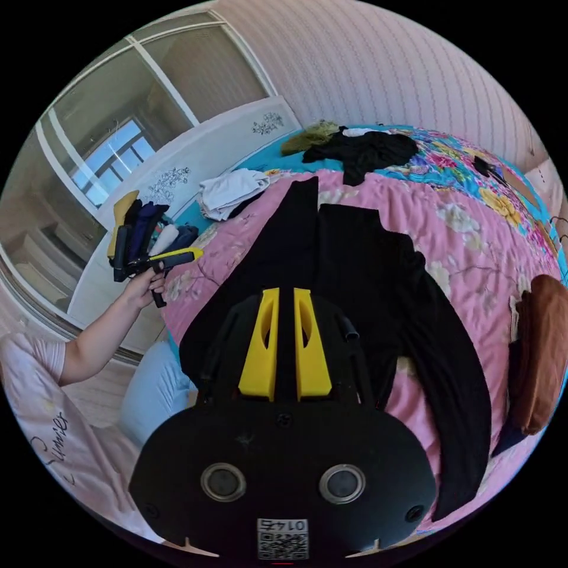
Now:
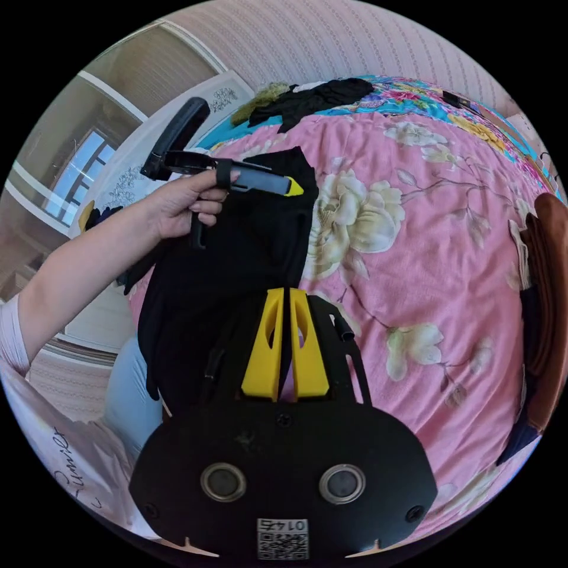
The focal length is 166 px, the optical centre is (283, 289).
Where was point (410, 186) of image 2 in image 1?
[454, 268]
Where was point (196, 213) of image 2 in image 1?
moved
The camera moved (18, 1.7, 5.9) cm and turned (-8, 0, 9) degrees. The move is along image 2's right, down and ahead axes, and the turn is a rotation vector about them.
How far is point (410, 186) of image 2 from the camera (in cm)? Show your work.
In image 1: (454, 268)
Lens distortion: too large to triangulate
Depth ≈ 18.0 cm
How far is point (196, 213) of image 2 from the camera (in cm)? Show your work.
In image 1: it moved, so can't triangulate
Depth ≈ 17.9 cm
